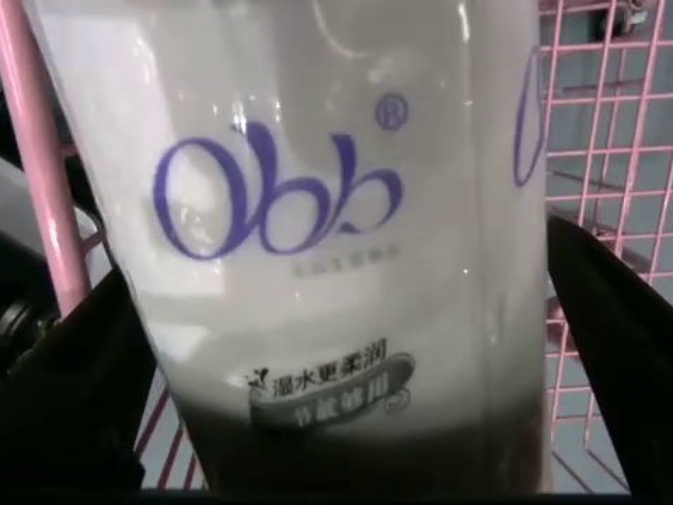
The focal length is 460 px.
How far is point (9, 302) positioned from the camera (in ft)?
2.327

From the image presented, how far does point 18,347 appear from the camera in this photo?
28.83 inches

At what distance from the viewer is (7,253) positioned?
64.1 cm

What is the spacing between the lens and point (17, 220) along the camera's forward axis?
2.053 ft

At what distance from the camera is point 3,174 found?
603 mm
